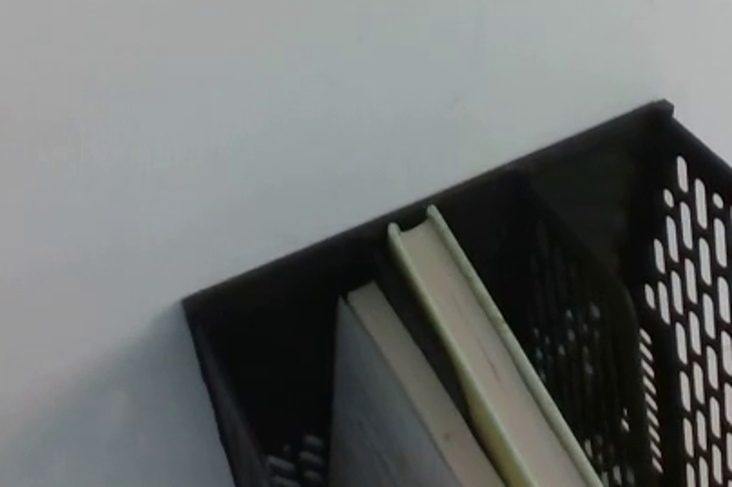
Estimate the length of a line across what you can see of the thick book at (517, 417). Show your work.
Real size: about 3.2 cm
Edge pixels: (480, 439), (551, 399)
Size in pixels = sqrt((551 - 480)^2 + (439 - 399)^2) = 81 px
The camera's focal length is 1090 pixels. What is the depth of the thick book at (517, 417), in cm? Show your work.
Distance = focal length * real size / size in pixels = 1090 * 3.2 / 81 = 43.1 cm
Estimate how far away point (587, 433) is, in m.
0.534
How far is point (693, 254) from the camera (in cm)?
55.0
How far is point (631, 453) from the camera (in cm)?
48.8
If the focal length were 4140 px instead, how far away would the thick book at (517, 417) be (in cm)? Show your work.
Distance = focal length * real size / size in pixels = 4140 * 3.2 / 81 = 163.6 cm
